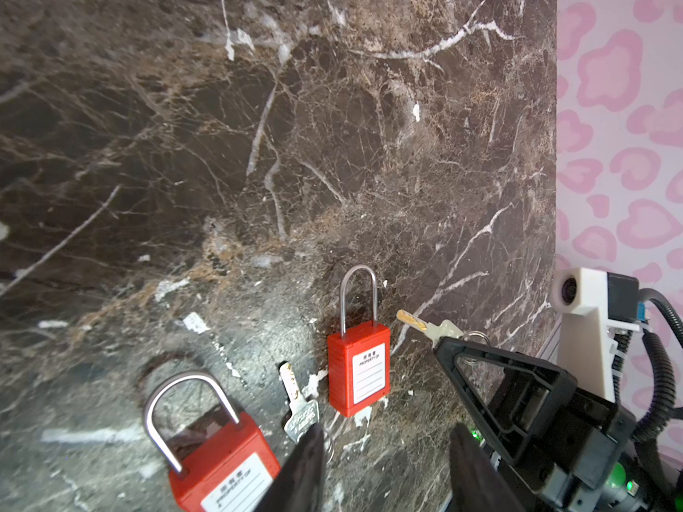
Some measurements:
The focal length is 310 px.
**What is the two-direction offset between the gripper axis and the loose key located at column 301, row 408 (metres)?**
left: 0.049 and down: 0.070

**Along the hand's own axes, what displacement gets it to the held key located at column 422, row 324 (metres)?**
right: 0.029, down: 0.052 and forward: 0.123

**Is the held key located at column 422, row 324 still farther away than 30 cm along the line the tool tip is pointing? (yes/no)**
No

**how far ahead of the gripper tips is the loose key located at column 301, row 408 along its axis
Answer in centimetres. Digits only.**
7.1

